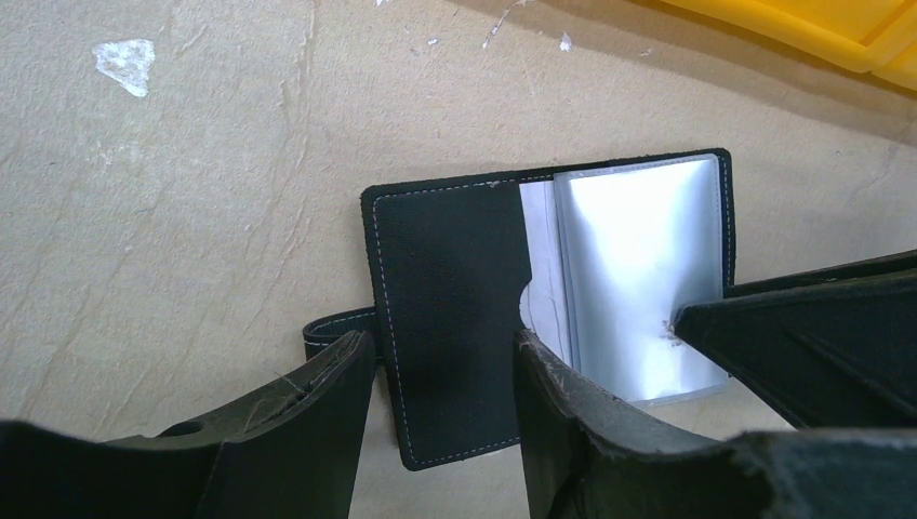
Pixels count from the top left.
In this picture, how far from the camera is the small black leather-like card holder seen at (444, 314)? 6.6 inches.
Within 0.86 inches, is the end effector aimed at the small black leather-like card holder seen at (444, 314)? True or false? True.
